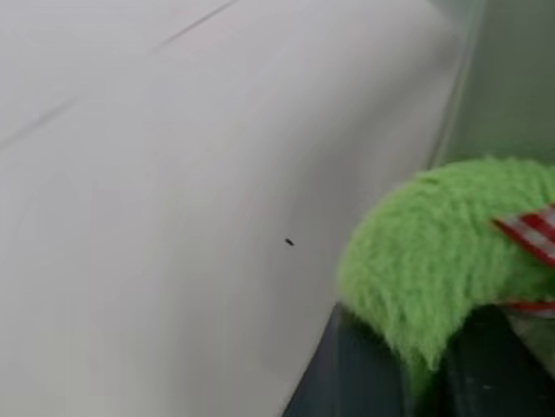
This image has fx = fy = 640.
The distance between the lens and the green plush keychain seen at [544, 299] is 3.0 inches.
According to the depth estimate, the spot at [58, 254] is 8.3 inches from the camera.
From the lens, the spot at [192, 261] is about 8.1 inches away.
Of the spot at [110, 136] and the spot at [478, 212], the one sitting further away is the spot at [110, 136].
